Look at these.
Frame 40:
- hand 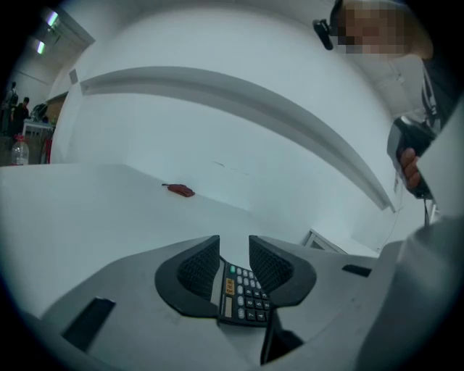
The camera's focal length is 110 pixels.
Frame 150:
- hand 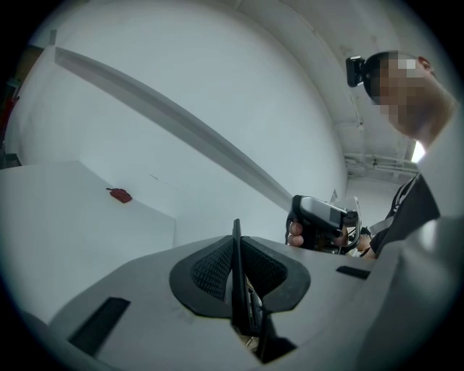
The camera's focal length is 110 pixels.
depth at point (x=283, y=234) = 132 cm
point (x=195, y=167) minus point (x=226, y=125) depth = 12 cm
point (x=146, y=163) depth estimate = 61 cm
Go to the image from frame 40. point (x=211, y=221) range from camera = 42 cm
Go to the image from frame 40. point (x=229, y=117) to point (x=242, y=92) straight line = 17 cm
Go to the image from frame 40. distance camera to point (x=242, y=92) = 53 cm
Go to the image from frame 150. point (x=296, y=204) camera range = 13 cm
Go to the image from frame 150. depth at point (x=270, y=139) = 76 cm
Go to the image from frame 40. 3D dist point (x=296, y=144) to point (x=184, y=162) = 72 cm
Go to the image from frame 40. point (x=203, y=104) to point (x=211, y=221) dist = 66 cm
